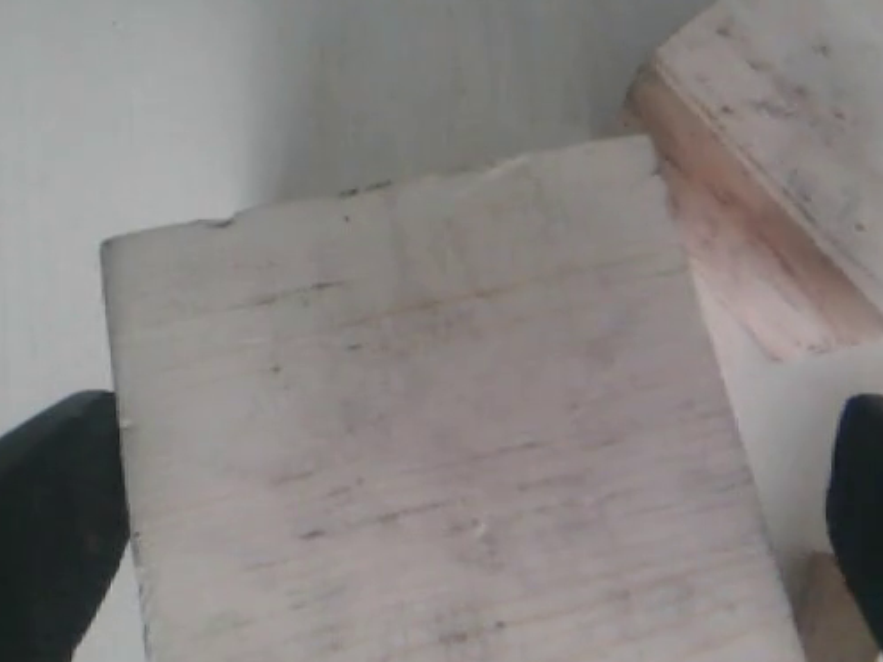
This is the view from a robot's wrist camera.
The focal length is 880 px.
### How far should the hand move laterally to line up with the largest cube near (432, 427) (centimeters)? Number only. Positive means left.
+0.6

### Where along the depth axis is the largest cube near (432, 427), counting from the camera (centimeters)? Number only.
11.5

